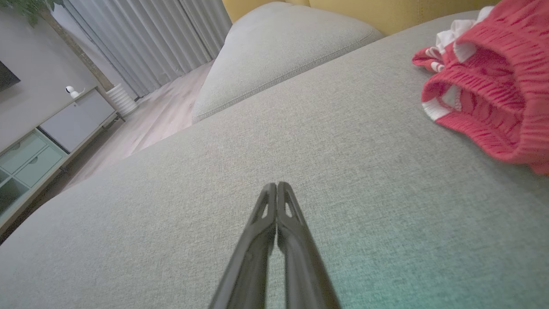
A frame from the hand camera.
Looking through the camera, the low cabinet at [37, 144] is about 175.0 cm away.
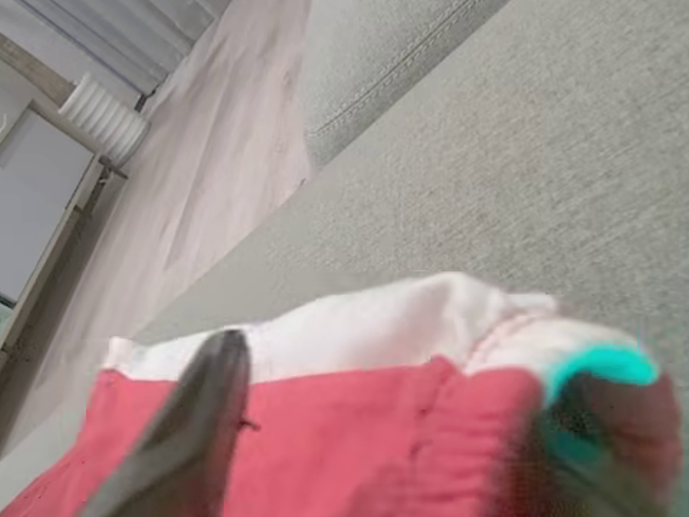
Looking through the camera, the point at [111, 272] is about 232.4 cm away.
